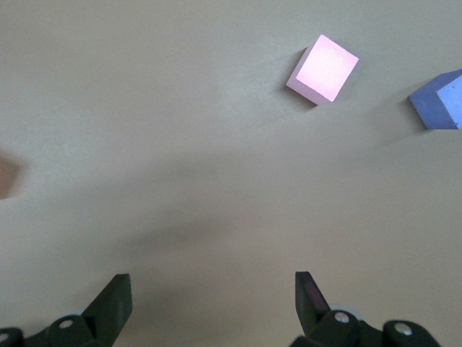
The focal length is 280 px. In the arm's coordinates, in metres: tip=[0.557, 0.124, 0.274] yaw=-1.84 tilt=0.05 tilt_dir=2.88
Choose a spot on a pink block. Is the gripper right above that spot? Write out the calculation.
Pink block: pixel (321, 72)
Spot straight below the gripper: (223, 182)
Gap right in the image ≈ 0.129 m
Gap up in the image ≈ 0.153 m
Image right, in the arm's axes = (cos(yaw), sin(yaw)) = (cos(-1.84), sin(-1.84)) = (-0.266, -0.964)
Image up, in the arm's axes = (-sin(yaw), cos(yaw)) = (0.964, -0.266)
Move = gap right × image right + gap up × image up = 0.129 × (-0.266, -0.964) + 0.153 × (0.964, -0.266) = (0.113, -0.165) m
Goal = tip + move = (0.557, 0.124) + (0.113, -0.165) = (0.670, -0.041) m
Distance to move = √(0.113² + (-0.165)²) = 0.200 m
Lined up (within 0.02 m)? 0.200 ≥ 0.02, so no
